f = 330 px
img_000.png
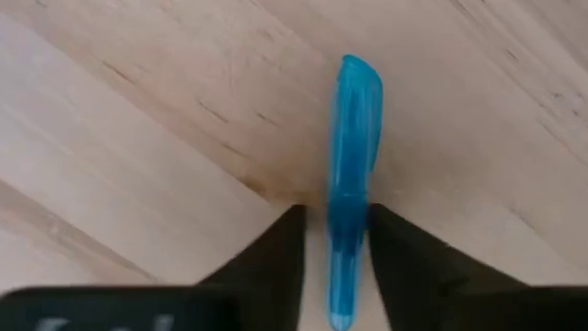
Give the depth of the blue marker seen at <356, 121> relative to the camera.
It's about 9.4 cm away.
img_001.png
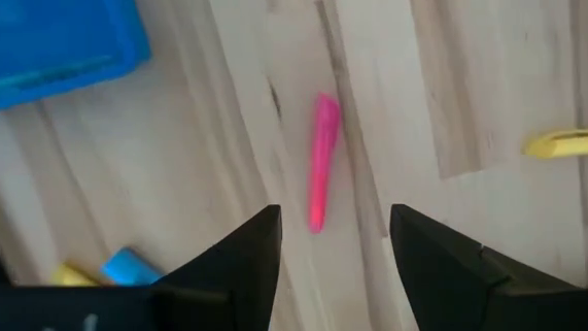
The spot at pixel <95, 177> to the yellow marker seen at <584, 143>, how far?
approx 31.1 cm
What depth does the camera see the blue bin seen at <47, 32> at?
About 19.5 cm.
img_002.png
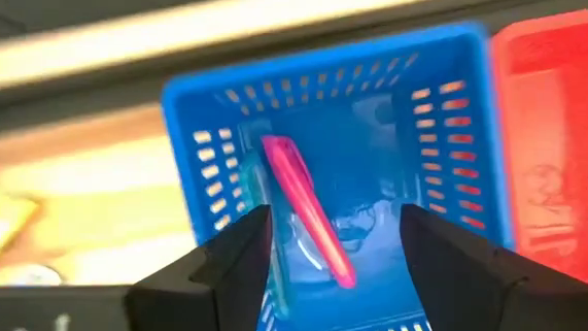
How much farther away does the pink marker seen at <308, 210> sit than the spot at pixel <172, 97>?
Estimated 5.2 cm.
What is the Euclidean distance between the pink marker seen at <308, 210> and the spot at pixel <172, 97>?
It comes to 8.4 cm.
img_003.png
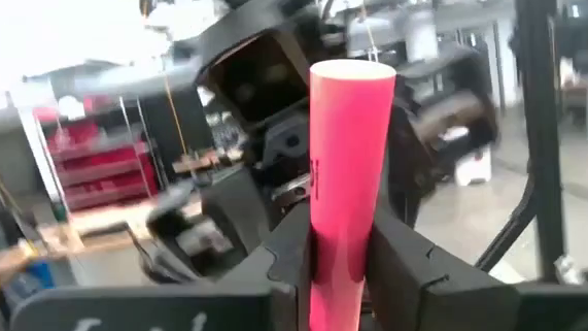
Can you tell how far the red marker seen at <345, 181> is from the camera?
I'd say 7.6 cm.
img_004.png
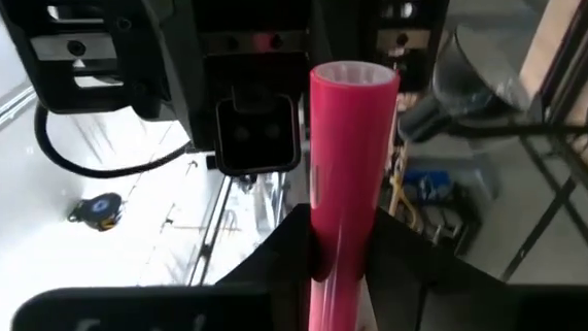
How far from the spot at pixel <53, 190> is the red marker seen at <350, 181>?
Best guess: 294.0 cm.
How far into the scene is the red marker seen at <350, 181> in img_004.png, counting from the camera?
Approximately 7.6 cm.
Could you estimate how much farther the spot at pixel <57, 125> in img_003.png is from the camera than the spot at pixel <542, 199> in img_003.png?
392.4 cm more distance.
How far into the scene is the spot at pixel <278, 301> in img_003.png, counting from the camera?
About 4.1 cm from the camera.
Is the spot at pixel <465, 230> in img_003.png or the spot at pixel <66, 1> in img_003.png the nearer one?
The spot at pixel <465, 230> in img_003.png, by the look of it.
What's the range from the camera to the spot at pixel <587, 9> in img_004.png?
The spot at pixel <587, 9> in img_004.png sits about 50.1 cm away.
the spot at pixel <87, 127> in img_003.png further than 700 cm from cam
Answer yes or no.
No.
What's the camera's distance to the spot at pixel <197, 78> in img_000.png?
Looks like 9.8 cm.
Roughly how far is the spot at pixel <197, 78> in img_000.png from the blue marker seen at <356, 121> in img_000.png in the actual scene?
4.8 cm or so.
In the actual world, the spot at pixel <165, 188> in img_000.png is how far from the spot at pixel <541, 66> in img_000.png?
Best guess: 12.0 cm.
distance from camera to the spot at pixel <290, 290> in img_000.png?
Its depth is about 7.3 cm.
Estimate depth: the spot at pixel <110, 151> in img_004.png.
About 303.8 cm.
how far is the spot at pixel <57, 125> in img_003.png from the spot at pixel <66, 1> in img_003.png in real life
approx 168.3 cm
